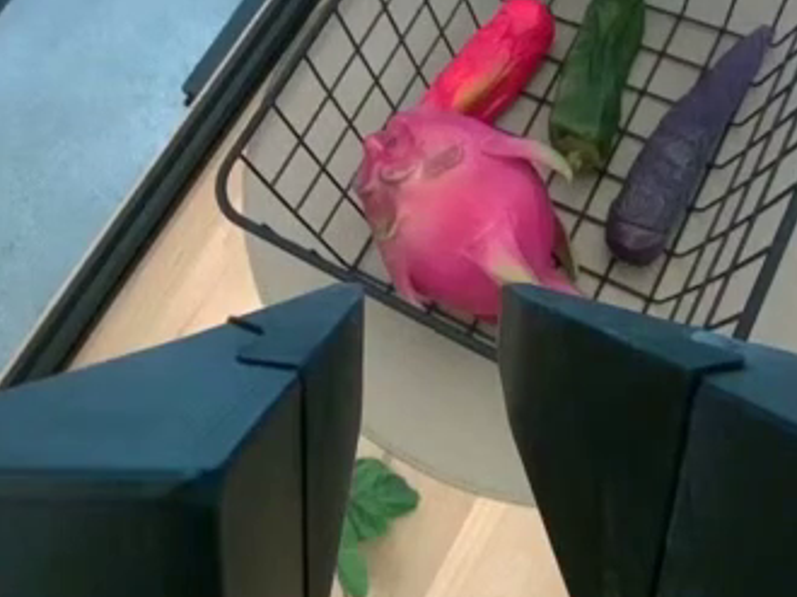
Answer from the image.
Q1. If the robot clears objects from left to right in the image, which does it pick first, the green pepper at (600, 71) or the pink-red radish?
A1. the pink-red radish

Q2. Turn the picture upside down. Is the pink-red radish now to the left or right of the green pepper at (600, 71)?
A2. right

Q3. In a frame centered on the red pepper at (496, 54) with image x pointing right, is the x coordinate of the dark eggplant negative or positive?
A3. positive

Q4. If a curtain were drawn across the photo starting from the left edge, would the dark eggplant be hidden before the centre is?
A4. no

